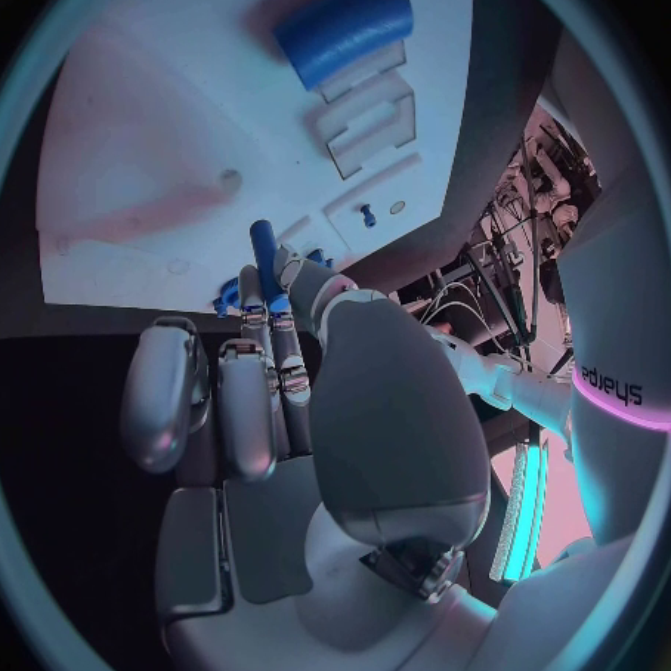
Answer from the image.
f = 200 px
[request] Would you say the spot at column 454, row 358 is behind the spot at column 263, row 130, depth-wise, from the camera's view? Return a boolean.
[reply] true
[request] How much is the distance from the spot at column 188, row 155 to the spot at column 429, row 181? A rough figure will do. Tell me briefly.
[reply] Around 25 cm.
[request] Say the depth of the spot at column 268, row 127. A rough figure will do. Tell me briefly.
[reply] Looks like 10 cm.
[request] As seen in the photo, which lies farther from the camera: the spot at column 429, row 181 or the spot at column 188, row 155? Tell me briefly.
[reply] The spot at column 429, row 181 lies farther out.
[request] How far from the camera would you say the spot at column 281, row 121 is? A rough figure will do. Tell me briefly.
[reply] Somewhere near 10 cm.
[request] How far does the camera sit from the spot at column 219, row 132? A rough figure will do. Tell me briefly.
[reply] Somewhere near 8 cm.
